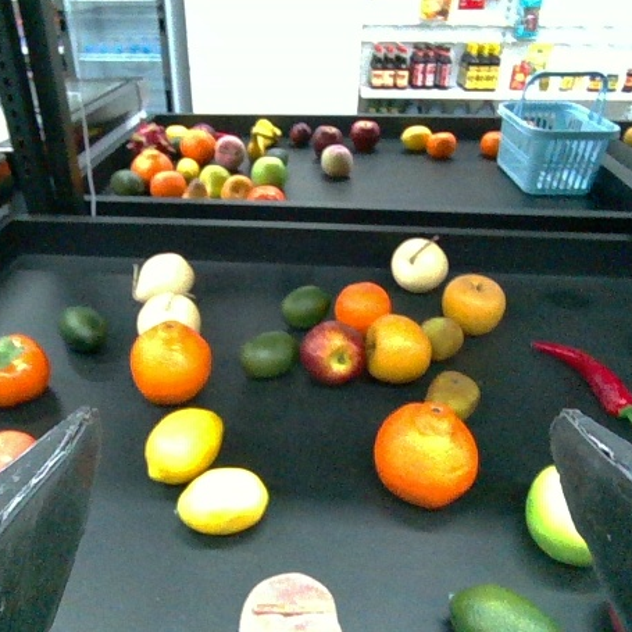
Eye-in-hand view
the yellow fruit @ (413, 138) camera range ... 167.2 cm
sensor-to-lemon @ (182, 447) distance ... 58.7 cm
the lemon @ (182, 447) width (real) ... 8.2 cm
